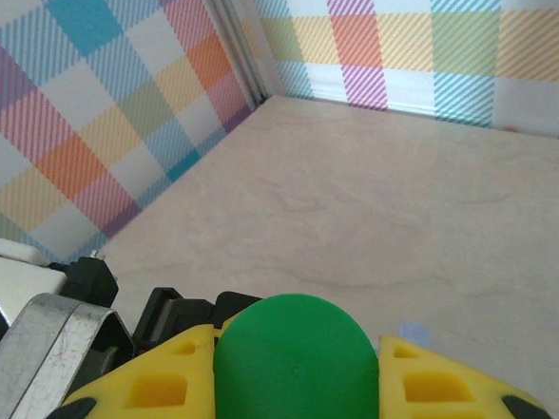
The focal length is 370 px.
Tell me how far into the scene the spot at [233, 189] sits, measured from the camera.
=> 66.0 cm
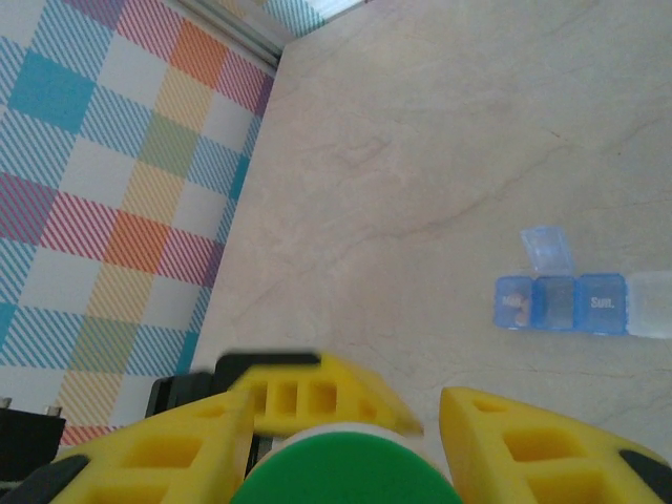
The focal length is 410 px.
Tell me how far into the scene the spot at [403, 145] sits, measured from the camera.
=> 46.8 cm
